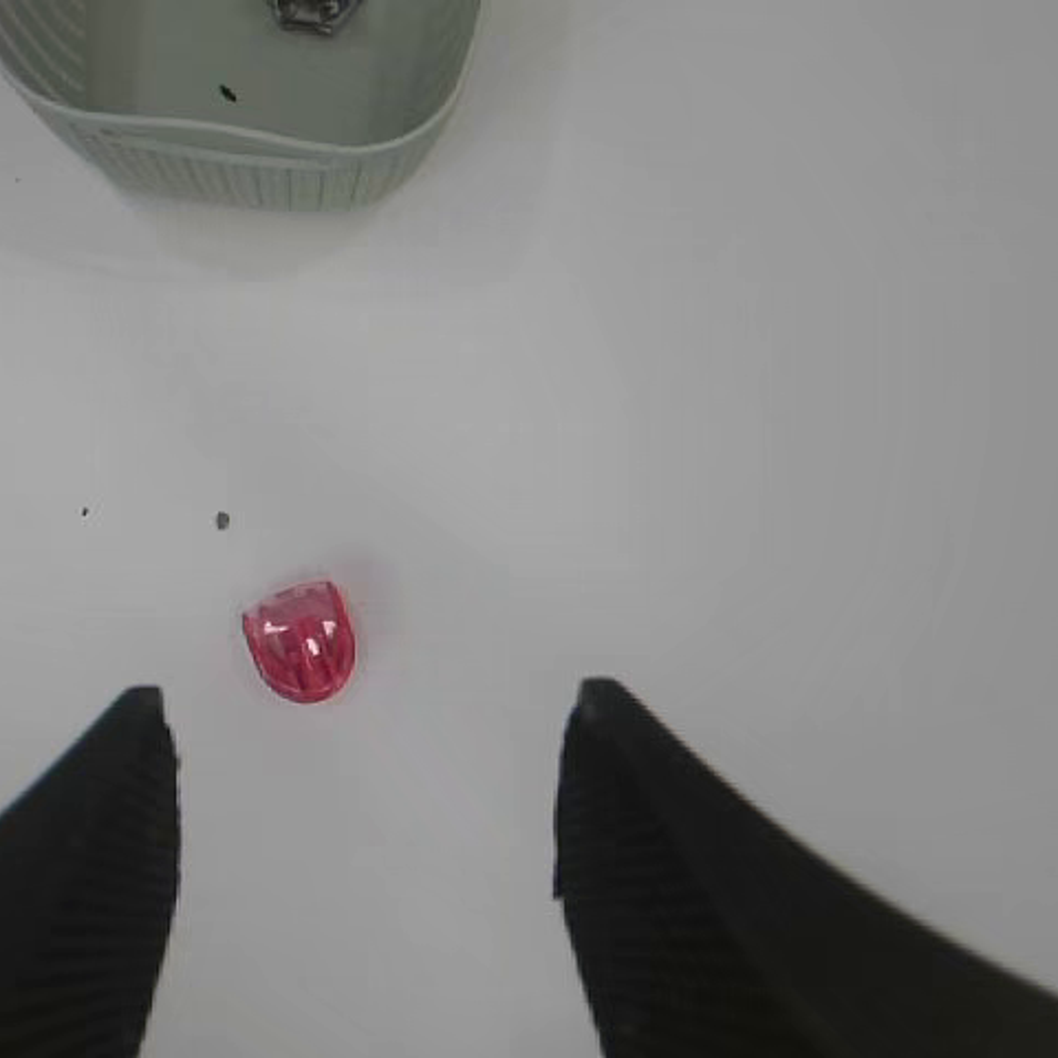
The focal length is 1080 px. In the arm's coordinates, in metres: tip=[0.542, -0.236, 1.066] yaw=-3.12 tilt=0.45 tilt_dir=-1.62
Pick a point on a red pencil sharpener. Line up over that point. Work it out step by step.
Red pencil sharpener: at (305, 644)
Where the gripper would land: (322, 572)
Offset right in the picture ≈ -0.007 m
Offset up in the picture ≈ -0.024 m
Picture right, in the arm's axes = (cos(yaw), sin(yaw)) = (cos(-3.12), sin(-3.12)) = (-1.000, -0.022)
Picture up, in the arm's axes = (-sin(yaw), cos(yaw)) = (0.022, -1.000)
Move = offset right * picture right + offset up * picture up = -0.007 * (-1.000, -0.022) + (-0.024) * (0.022, -1.000) = (0.006, 0.024) m
New position = tip + move = (0.542, -0.236) + (0.006, 0.024) = (0.548, -0.212) m
Length of the move = sqrt(0.006^2 + 0.024^2) = 0.025 m
Lined up before the move (within 0.02 m)? 0.025 >= 0.02, so no
